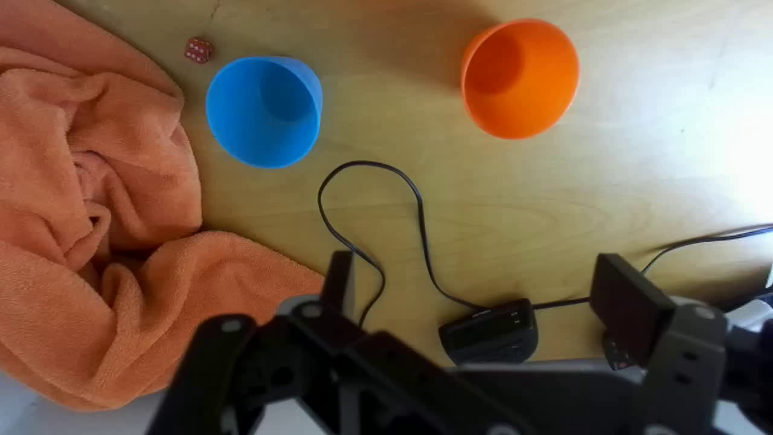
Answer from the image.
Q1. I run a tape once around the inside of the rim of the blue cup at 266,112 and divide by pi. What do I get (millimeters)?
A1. 71 millimeters

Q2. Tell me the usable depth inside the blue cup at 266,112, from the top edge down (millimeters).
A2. 82 millimeters

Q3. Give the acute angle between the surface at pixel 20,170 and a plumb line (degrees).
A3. 44°

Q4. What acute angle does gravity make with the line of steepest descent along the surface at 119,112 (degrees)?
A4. 63°

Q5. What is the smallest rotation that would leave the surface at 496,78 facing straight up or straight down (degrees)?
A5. 5°

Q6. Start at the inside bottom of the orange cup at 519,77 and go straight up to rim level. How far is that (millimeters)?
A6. 81 millimeters

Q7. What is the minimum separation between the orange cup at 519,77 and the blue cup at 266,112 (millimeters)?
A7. 108 millimeters

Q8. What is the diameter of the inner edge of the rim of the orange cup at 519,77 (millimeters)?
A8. 68 millimeters

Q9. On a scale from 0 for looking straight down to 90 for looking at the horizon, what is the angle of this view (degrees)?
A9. 27°

